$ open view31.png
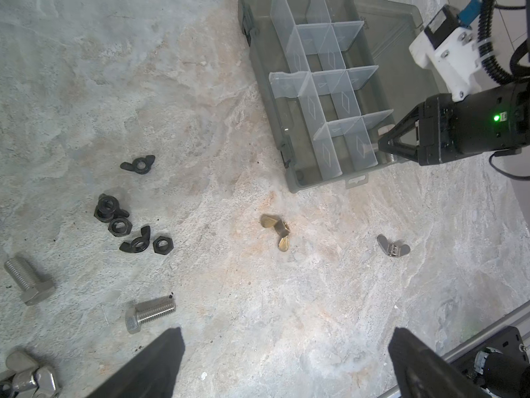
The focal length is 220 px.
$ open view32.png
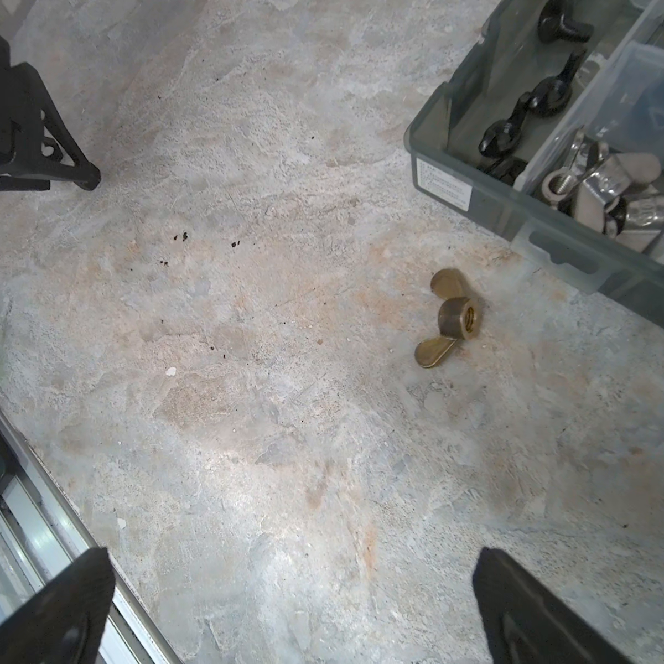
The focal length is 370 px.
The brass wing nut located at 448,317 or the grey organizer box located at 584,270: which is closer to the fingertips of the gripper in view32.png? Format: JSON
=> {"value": "brass wing nut"}
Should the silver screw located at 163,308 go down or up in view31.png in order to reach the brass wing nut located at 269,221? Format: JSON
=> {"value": "up"}
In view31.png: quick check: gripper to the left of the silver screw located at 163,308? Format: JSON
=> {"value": false}
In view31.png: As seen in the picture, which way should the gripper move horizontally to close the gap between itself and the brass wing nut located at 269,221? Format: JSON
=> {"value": "left"}
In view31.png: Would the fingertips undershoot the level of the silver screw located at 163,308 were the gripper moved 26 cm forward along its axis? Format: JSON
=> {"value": false}
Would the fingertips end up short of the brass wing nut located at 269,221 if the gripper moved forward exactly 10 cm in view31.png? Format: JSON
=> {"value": true}
